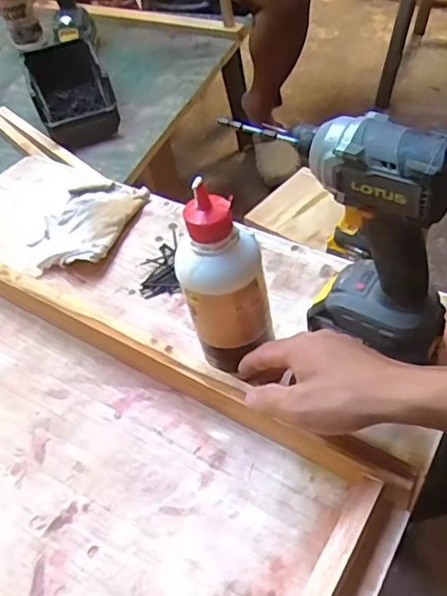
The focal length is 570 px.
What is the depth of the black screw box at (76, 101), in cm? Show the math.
Edges: (56, 42), (88, 146)
Physical span ≈ 19.9 cm
Span in the image = sqrt((88 - 56)^2 + (146 - 42)^2) = 109 px
Depth = focal length * physical span / span in the image = 570 * 19.9 / 109 = 104.1 cm
